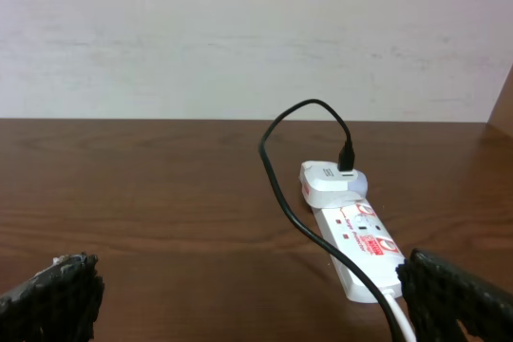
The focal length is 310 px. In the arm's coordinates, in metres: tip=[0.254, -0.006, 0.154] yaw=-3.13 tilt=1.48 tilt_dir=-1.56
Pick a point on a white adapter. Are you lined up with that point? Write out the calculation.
White adapter: pixel (351, 224)
Going straight down, the gripper lands: below the image
Offset right in the image ≈ 0.112 m
Offset up in the image ≈ 0.183 m
Image right, in the arm's axes = (cos(yaw), sin(yaw)) = (cos(-3.13), sin(-3.13)) = (-1.000, -0.012)
Image up, in the arm's axes = (-sin(yaw), cos(yaw)) = (0.012, -1.000)
Move = offset right × image right + offset up × image up = 0.112 × (-1.000, -0.012) + 0.183 × (0.012, -1.000) = (-0.110, -0.184) m
New position = tip + move = (0.254, -0.006) + (-0.110, -0.184) = (0.144, -0.190) m
Length of the move = √((-0.110)² + (-0.184)²) = 0.214 m
Lined up (within 0.02 m)? 0.214 ≥ 0.02, so no
